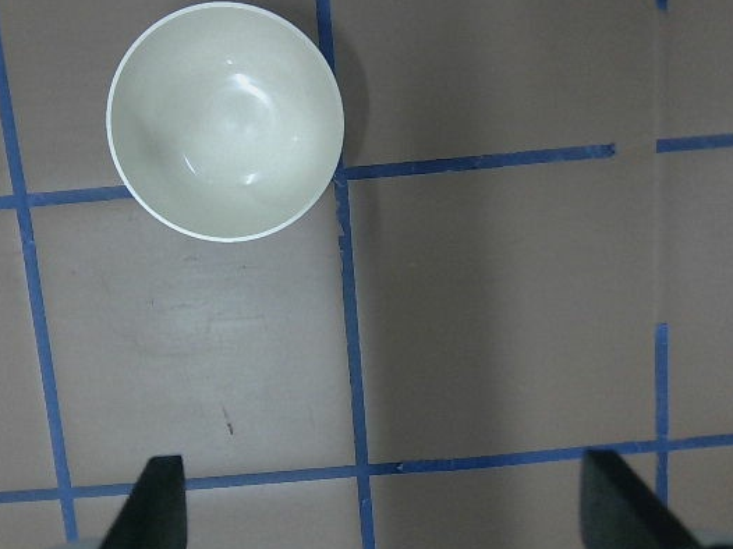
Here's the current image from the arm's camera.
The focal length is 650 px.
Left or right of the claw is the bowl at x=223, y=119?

I'd say left.

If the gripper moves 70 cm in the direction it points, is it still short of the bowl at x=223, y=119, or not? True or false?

False

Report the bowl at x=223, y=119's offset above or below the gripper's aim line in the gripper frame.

The gripper should go 10.5 cm up.

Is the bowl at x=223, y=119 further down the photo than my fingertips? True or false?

False.

